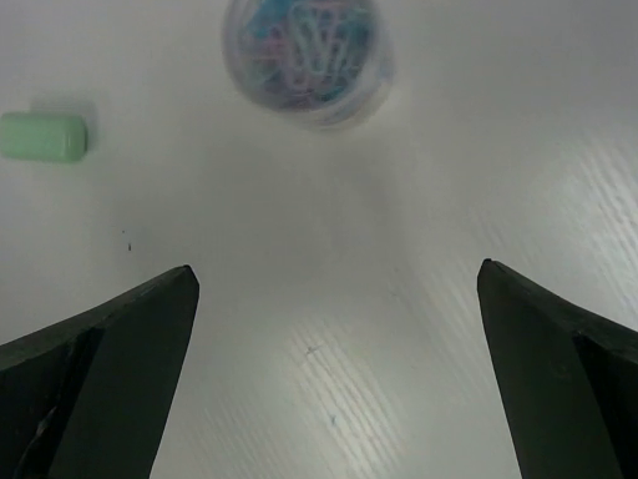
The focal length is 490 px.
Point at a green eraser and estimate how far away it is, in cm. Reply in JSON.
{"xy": [29, 136], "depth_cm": 24.2}
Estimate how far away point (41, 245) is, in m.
0.26
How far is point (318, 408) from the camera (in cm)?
23.9
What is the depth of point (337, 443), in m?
0.24
